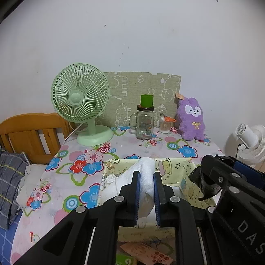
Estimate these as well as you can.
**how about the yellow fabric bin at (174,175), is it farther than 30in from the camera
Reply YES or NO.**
NO

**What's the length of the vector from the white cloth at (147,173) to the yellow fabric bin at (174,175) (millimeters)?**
about 194mm

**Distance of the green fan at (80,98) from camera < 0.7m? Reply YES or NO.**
YES

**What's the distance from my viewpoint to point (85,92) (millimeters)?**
about 366mm

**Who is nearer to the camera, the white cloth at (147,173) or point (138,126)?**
the white cloth at (147,173)

